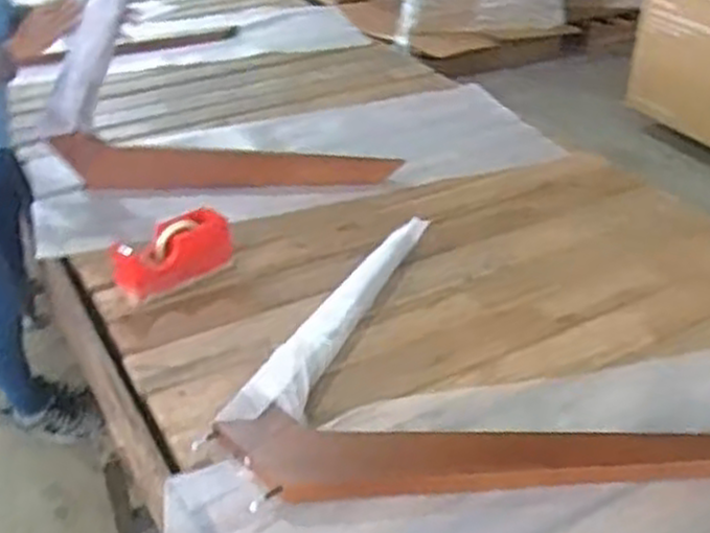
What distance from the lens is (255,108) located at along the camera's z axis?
2.312 m

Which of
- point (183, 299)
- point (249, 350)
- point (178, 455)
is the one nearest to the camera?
point (178, 455)

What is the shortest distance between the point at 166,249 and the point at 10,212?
2.419 ft

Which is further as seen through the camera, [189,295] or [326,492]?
[189,295]

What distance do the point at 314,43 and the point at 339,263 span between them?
1.462 m

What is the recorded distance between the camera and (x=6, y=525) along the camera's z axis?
2075mm

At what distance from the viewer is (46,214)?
1.776m

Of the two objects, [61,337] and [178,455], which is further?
[61,337]

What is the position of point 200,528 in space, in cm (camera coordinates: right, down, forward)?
(-20.3, 34.4, 107.8)

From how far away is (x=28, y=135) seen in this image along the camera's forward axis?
6.403ft

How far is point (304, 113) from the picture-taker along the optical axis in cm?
225.8

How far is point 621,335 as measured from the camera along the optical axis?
154.7cm

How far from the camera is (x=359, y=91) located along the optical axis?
2502mm

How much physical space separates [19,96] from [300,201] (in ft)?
2.356

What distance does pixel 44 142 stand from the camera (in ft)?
6.382

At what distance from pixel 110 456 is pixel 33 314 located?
1.183 metres

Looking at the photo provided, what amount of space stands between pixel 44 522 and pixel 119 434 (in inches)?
19.85

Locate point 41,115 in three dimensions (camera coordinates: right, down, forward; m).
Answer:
(-0.747, -0.360, 1.953)

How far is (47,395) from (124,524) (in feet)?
2.268

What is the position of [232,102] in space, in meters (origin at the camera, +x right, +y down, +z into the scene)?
(-0.350, -0.468, 2.343)

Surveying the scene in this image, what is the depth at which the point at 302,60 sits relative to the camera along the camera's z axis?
9.062ft

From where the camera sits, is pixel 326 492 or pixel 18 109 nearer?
pixel 326 492

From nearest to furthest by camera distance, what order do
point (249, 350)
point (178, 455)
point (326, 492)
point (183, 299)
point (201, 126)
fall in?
point (326, 492)
point (178, 455)
point (249, 350)
point (183, 299)
point (201, 126)
